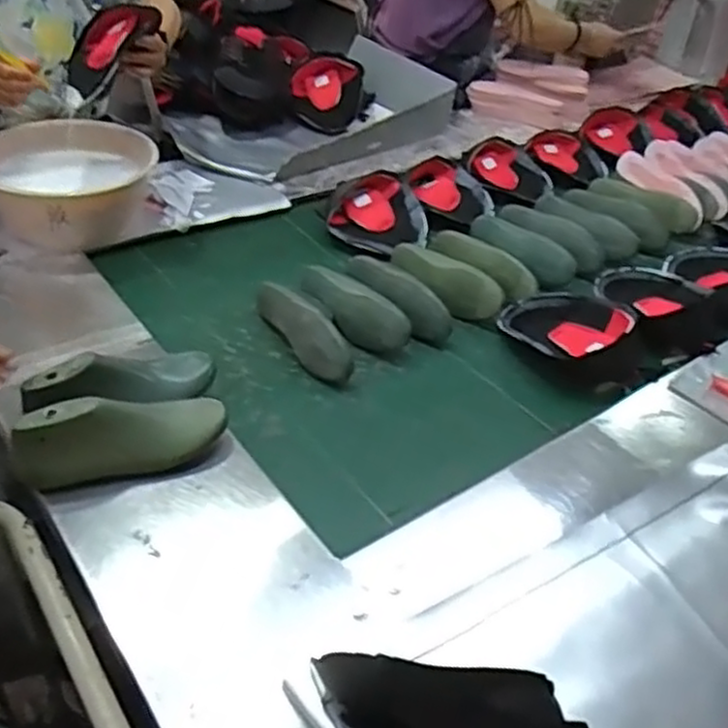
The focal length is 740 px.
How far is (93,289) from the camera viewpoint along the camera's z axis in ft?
4.014

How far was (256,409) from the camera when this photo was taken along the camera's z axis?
1.042m

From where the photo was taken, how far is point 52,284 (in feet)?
3.981

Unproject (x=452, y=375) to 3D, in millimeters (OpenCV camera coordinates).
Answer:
(140, 18, 1160)

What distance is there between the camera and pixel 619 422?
1085 mm

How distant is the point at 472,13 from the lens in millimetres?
1905

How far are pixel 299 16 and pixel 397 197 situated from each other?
0.803 metres

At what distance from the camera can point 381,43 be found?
6.727 ft

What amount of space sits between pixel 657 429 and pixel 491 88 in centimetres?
136.4

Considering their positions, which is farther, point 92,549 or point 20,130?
point 20,130

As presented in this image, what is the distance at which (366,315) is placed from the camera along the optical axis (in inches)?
46.79

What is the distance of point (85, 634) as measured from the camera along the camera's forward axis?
713mm

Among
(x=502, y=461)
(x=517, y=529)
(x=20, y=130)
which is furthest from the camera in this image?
(x=20, y=130)

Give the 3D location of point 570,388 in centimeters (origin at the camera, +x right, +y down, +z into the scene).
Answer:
(32.1, 3.8, 114.5)

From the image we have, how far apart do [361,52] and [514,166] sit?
611 millimetres

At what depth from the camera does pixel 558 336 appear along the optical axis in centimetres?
123.4

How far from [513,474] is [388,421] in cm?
20.1

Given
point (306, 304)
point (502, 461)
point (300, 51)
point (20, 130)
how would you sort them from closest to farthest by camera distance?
1. point (502, 461)
2. point (306, 304)
3. point (20, 130)
4. point (300, 51)

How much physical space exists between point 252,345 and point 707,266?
920 millimetres

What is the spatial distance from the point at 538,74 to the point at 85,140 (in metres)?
1.273

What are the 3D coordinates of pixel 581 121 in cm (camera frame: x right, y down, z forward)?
(59.7, -66.7, 202.5)

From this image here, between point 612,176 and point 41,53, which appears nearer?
point 41,53
